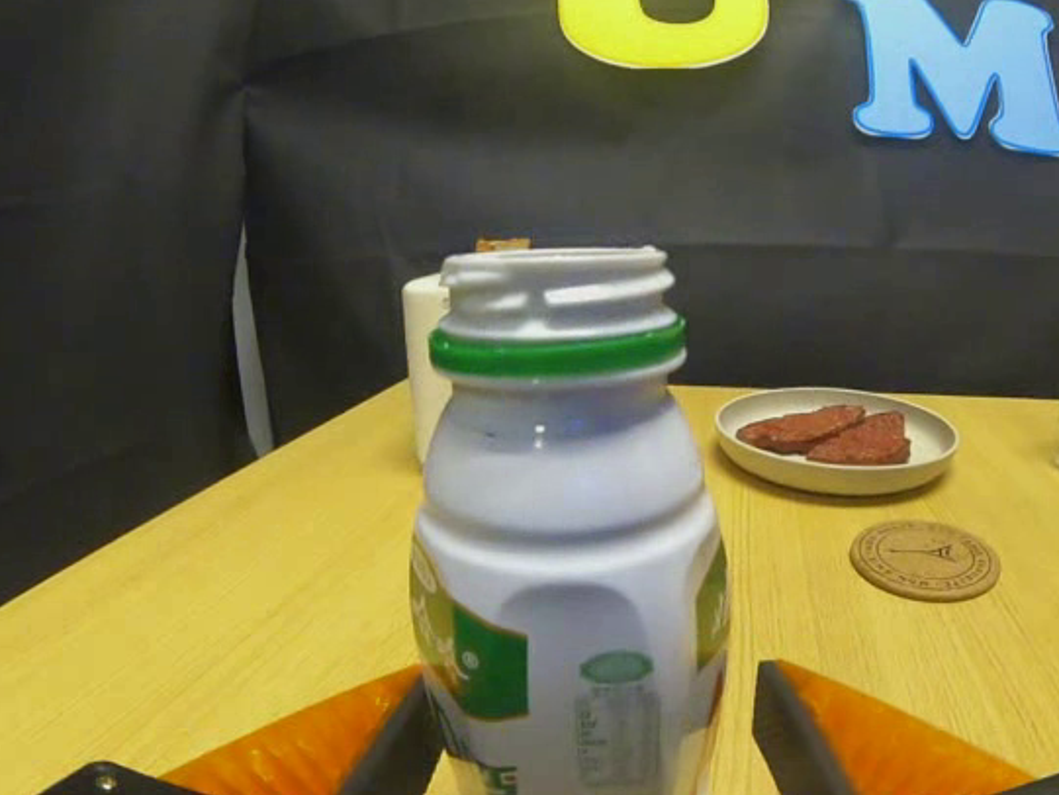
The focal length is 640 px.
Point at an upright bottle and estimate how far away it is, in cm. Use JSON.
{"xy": [566, 617], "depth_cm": 9.3}
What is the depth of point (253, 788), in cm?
8.0
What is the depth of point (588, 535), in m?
0.094
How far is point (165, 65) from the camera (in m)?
0.531
